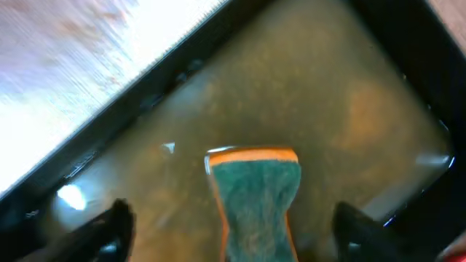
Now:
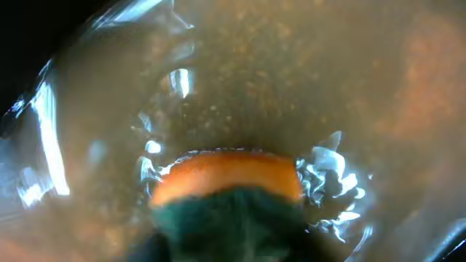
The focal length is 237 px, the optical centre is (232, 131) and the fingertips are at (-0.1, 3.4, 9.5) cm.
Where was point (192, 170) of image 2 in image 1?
[229, 155]
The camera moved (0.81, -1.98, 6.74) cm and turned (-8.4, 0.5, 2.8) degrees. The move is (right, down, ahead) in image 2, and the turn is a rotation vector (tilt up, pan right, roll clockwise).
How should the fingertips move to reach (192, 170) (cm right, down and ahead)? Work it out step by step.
Match in image 1: (229, 155)
Lens distortion: small
With the camera's turn undone = (229, 155) rotated by (8.4, -0.5, -2.8) degrees = (227, 120)
Shift in y = 120 - 170 = -50 px
Pixels from centre = 120 - 131 = -11 px
Depth = (focal length · move down - pixels from centre · move ahead) / shift = (237 · (-1.98) - (-11) · 6.74) / (-50) = (-469.26 - (-74.14)) / (-50) = -395.12 / (-50) = 7.9 cm
Right of the camera = (x - centre x) · depth / focal length = (192 - 232) · 7.9 / 237 = -1.3 cm
Down from the camera = (y - centre y) · depth / focal length = (170 - 131) · 7.9 / 237 = 1.3 cm
Offset = (right, down, depth) - fingertips = (-1.3, 1.3, 7.9) - (-0.1, 3.4, 9.5) = (-1.2, -2.1, -1.6) cm
Between the fingers? no
